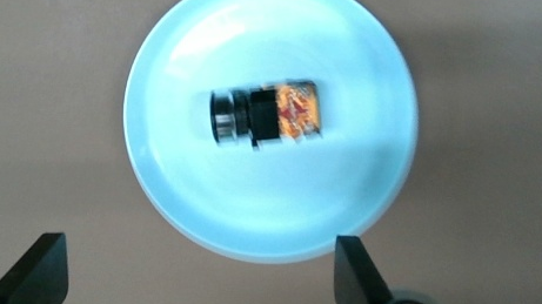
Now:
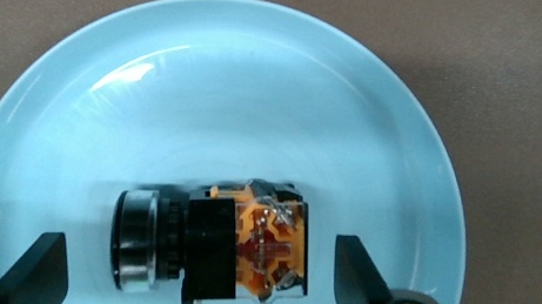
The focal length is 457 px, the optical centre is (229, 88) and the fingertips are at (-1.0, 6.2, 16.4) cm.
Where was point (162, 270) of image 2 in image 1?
[240, 130]
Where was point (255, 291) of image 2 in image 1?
[291, 134]
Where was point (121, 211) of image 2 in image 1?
[214, 101]
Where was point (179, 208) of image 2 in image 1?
[245, 96]
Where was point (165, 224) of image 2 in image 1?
[238, 106]
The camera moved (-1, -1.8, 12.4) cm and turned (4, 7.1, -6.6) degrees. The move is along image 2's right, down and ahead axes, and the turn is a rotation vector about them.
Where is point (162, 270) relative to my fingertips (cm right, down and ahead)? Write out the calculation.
Same point in image 1: (240, 130)
Lens distortion: small
Without the rotation = (240, 130) rotated by (-4, -7.1, 6.6) degrees = (176, 160)
Disparity in y = 160 - 270 = -110 px
Pixels from centre = 160 - 88 = 72 px
Depth = (focal length × move down - pixels from centre × move ahead) / disparity = (457 × (-1.8) - 72 × 12.4) / (-110) = (-822.6 - 892.8) / (-110) = -1715.4 / (-110) = 15.6 cm
Right of the camera = (x - centre x) × depth / focal length = (162 - 229) × 15.6 / 457 = -2.3 cm
Down from the camera = (y - centre y) × depth / focal length = (270 - 88) × 15.6 / 457 = 6.2 cm
From the fingertips = (right, down, depth) - fingertips = (-2.3, 6.2, 15.6) - (-1.0, 6.2, 16.4) = (-1.3, 0.0, -0.8) cm
If I closed now, would that point be between the fingertips? yes
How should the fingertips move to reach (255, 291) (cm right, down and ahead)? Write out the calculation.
Same point in image 1: (291, 134)
Lens distortion: small
Without the rotation = (291, 134) rotated by (-4, -7.1, 6.6) degrees = (227, 170)
Disparity in y = 170 - 291 = -121 px
Pixels from centre = 170 - 88 = 82 px
Depth = (focal length × move down - pixels from centre × move ahead) / disparity = (457 × (-1.8) - 82 × 12.4) / (-121) = (-822.6 - 1016.8) / (-121) = -1839.4 / (-121) = 15.2 cm
Right of the camera = (x - centre x) × depth / focal length = (255 - 229) × 15.2 / 457 = 0.9 cm
Down from the camera = (y - centre y) × depth / focal length = (291 - 88) × 15.2 / 457 = 6.8 cm
From the fingertips = (right, down, depth) - fingertips = (0.9, 6.8, 15.2) - (-1.0, 6.2, 16.4) = (1.9, 0.6, -1.2) cm
If I closed now, would that point be between the fingertips? yes
